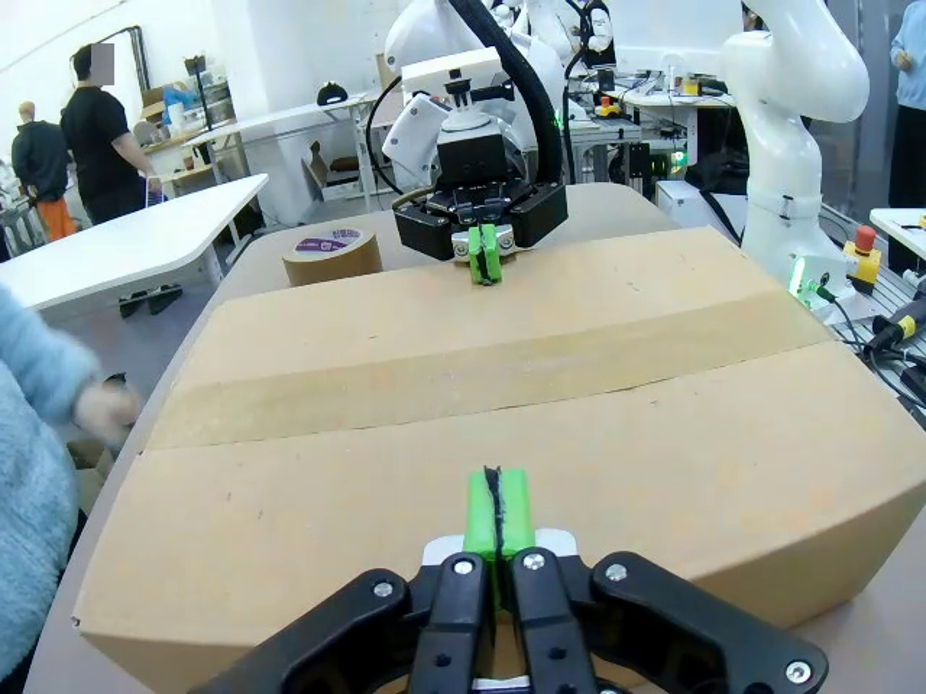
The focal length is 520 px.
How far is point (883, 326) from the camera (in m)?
0.554
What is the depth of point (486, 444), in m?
0.193
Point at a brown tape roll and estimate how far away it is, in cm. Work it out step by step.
Pixel: (330, 256)
Edges: (282, 262), (378, 246)
Span in the image = √((378 − 282)² + (262 − 246)²) = 97 px
Real span ≈ 10.6 cm
Depth = focal length × real span ÷ span in the image = 520 × 10.6 ÷ 97 = 56.8 cm
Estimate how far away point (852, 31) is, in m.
2.064
